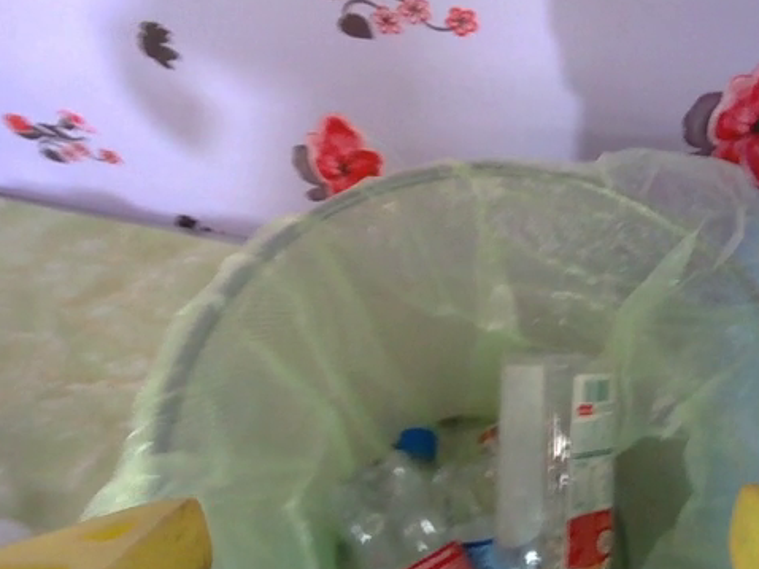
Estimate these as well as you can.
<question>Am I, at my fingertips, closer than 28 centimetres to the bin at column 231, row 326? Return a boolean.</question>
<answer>True</answer>
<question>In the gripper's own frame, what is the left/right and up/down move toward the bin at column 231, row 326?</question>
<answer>Left: 10.1 centimetres, down: 6.1 centimetres</answer>
